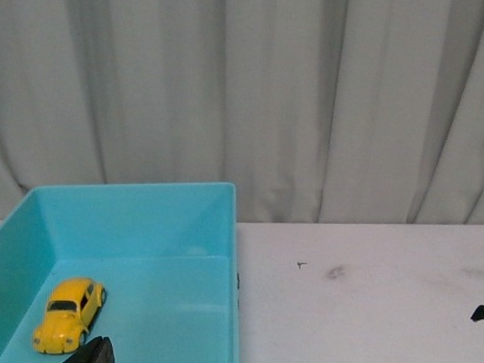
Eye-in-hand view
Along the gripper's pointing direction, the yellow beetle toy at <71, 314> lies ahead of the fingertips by 27.7 centimetres.
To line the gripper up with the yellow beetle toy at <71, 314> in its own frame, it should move 18.2 centimetres left and 21.5 centimetres down.
